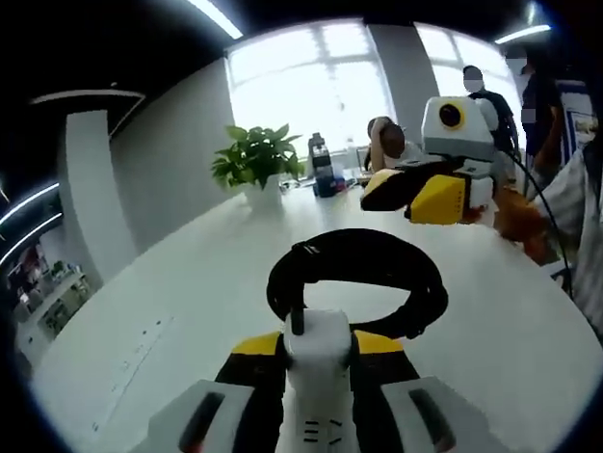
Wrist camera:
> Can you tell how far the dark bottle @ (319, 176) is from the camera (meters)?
0.743 m.
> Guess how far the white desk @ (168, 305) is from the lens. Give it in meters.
0.292 m.
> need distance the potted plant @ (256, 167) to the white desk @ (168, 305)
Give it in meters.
0.542 m.
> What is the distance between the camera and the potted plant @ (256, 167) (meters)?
0.698 m.
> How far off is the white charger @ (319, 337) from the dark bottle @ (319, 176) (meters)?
0.698 m.
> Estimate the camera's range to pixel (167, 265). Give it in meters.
0.485 m.
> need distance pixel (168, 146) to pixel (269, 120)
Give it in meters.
1.350 m.
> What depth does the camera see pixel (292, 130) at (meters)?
2.067 m.
